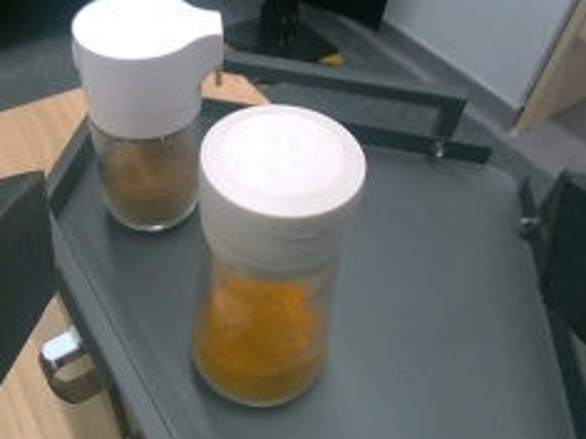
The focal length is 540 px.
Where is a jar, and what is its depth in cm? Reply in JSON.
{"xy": [281, 159], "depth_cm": 20.5}
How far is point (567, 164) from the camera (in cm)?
160.9
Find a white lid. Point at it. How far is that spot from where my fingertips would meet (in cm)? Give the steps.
Where the fingertips would meet: at (289, 189), depth ~ 11.2 cm
White lid: at (147, 38), depth ~ 26.9 cm
Ahead = object depth - fingertip depth = 26.9 - 11.2 = 15.7 cm
Right of the fingertips ~ -5.8 cm
Down from the fingertips ~ -6.6 cm
Total distance = sqrt(ahead**2 + right**2 + down**2) = sqrt(15.7**2 + (-5.8)**2 + (-6.6)**2) = 18.0 cm
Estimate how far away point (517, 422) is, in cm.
27.3
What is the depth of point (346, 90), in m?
0.396
